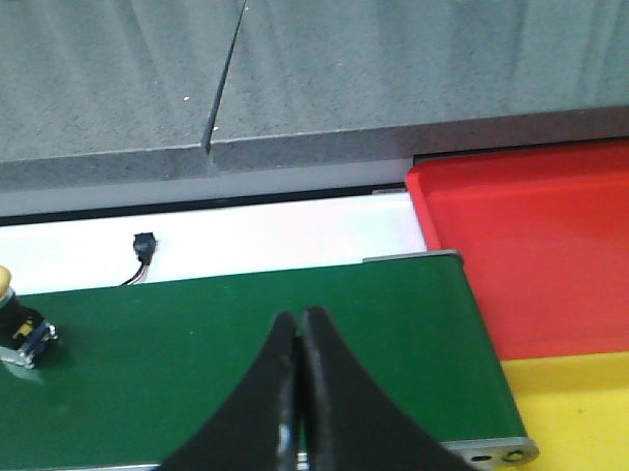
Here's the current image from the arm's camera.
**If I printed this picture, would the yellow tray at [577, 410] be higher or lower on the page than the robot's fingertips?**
lower

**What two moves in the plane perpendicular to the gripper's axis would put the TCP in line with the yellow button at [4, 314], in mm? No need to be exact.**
197 mm to the left, 112 mm down

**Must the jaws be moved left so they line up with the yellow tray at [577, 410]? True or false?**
false

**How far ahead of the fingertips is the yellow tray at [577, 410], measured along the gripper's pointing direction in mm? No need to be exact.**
200 mm

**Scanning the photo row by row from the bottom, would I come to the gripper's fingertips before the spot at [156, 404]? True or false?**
false

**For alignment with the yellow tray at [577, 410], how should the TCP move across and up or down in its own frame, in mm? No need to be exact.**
199 mm to the right, 194 mm down

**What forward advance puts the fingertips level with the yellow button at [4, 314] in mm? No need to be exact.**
195 mm

